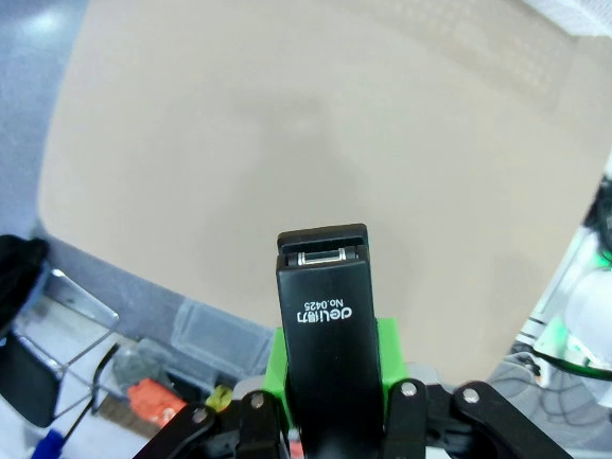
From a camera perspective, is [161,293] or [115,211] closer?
[115,211]

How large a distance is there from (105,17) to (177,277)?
0.296 metres

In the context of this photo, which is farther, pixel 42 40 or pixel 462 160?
pixel 42 40

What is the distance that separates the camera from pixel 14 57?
117.6cm

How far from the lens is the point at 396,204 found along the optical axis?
372 millimetres

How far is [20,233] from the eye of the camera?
4.607 feet

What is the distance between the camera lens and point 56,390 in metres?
1.165

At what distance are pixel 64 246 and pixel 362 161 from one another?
1.489m

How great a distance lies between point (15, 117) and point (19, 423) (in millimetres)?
2311

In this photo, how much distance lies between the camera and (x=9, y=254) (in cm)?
120.7

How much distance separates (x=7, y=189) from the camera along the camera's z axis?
4.406 ft

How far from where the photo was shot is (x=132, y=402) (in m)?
1.435

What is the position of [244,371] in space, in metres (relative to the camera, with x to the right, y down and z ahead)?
(-0.255, 0.586, 1.504)

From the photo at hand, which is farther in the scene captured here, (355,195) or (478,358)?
(478,358)

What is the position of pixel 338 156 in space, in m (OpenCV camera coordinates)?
(0.031, -0.070, 0.360)

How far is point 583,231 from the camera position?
49.5cm

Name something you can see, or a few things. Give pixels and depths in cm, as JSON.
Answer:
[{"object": "table", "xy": [286, 171], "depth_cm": 36.7}, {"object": "stapler", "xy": [330, 377], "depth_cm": 11.2}]

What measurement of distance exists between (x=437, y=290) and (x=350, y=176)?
15.8 cm
